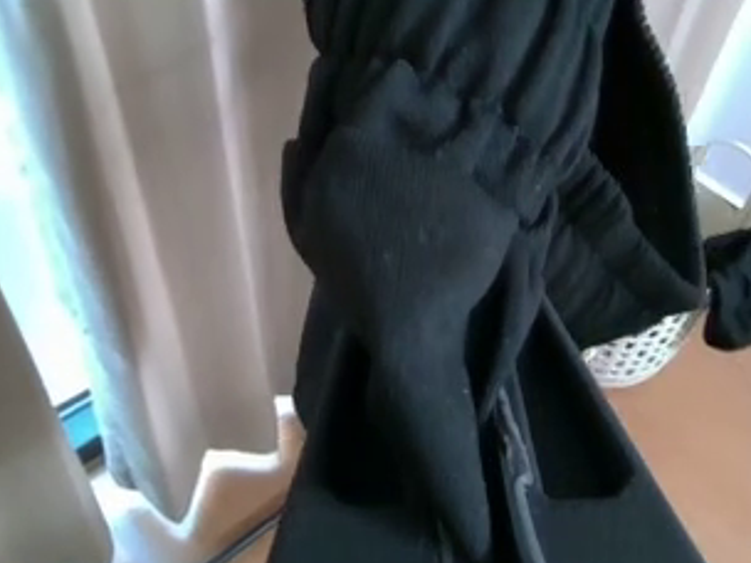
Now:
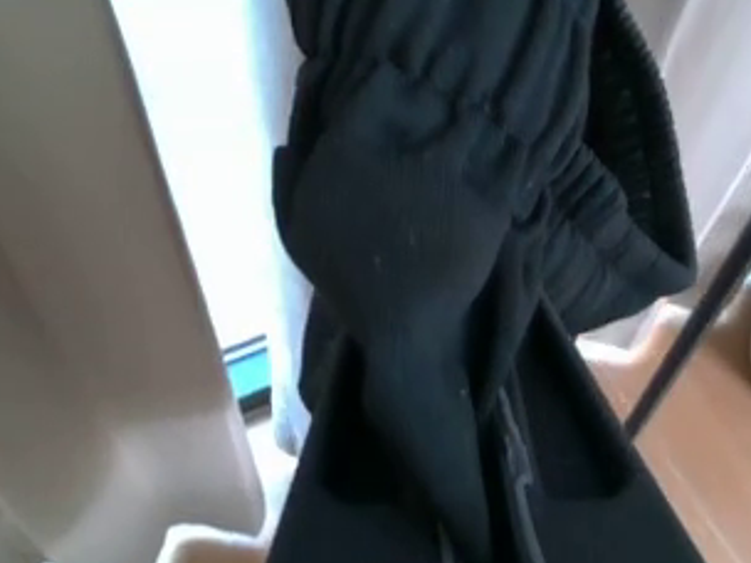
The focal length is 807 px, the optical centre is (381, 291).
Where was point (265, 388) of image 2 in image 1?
[96, 438]
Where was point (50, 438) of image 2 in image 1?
out of view
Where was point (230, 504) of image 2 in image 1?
[80, 549]
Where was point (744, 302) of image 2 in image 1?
hidden
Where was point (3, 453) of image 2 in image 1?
out of view
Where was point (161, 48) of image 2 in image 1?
out of view
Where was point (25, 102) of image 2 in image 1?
out of view
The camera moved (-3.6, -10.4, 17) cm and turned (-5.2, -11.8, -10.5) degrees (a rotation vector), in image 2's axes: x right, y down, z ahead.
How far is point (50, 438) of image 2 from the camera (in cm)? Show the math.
In image 1: out of view, so can't triangulate
Depth by eye ≈ 83.5 cm
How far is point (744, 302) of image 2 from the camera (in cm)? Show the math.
In image 1: hidden, so can't triangulate
Depth by eye ≈ 141.4 cm
